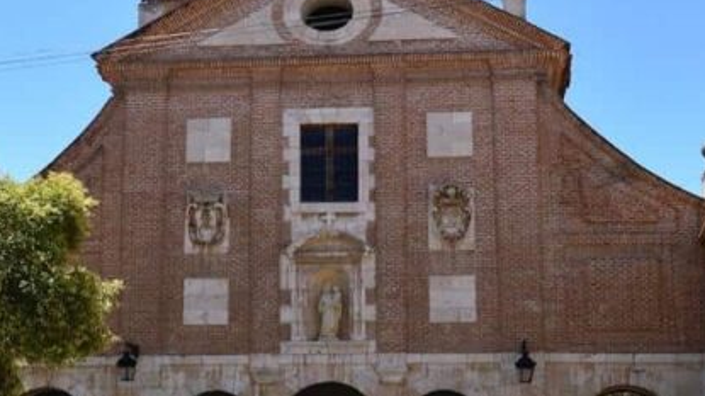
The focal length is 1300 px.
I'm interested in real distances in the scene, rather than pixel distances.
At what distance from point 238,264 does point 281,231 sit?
1.30 meters

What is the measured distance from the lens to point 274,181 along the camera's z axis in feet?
105

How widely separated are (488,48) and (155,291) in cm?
1008

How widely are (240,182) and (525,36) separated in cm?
786

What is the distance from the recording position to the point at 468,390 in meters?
30.2

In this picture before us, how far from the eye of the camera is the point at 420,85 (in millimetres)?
32288

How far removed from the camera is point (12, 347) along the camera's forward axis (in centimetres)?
2105

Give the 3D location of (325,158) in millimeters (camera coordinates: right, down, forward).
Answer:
(-681, -955, 32260)

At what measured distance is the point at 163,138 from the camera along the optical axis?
3229 centimetres

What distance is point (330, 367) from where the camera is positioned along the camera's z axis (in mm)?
30681

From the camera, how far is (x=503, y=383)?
30.2 meters

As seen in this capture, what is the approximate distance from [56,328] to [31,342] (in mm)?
469

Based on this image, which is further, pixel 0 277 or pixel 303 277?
pixel 303 277

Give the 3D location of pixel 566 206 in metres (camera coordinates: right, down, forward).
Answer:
(5.14, 0.22, 31.39)

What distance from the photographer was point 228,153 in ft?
106

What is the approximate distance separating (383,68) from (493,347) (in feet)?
24.3

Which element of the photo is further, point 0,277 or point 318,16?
point 318,16

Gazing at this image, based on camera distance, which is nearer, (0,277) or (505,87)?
(0,277)

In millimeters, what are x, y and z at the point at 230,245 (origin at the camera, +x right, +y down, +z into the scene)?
(-2981, 1160, 31470)

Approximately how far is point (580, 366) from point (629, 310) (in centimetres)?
180

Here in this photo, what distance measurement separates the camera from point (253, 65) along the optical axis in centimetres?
3239
